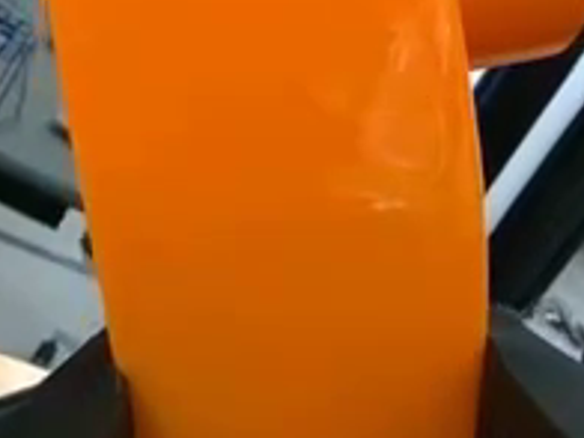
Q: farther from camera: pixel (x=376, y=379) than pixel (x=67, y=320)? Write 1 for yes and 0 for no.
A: 0
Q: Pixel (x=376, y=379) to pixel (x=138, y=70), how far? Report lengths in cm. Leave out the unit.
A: 3.7
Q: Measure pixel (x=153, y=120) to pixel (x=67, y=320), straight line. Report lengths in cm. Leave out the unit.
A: 265.2
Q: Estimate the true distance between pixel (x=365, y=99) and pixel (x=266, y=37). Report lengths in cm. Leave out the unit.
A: 1.1
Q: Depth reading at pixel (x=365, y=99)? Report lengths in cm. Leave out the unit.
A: 9.0
